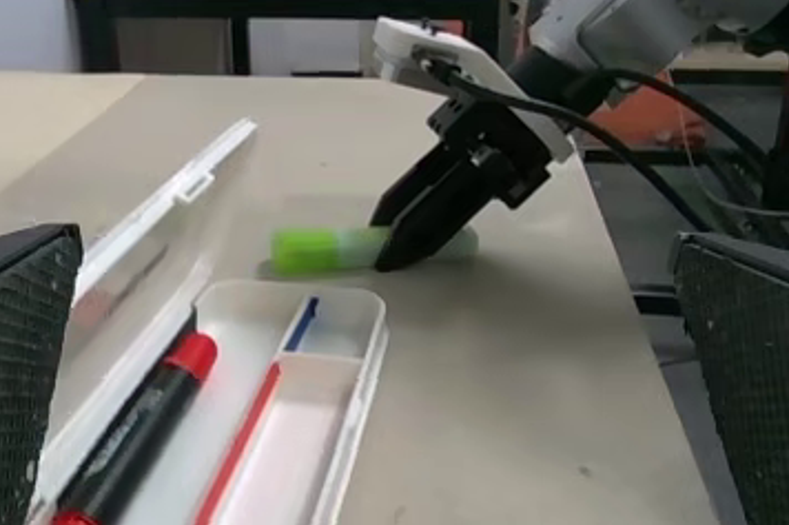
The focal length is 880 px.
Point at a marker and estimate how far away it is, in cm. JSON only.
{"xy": [94, 499], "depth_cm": 26.5}
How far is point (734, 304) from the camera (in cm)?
9.1
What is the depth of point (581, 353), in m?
0.368
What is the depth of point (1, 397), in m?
0.079
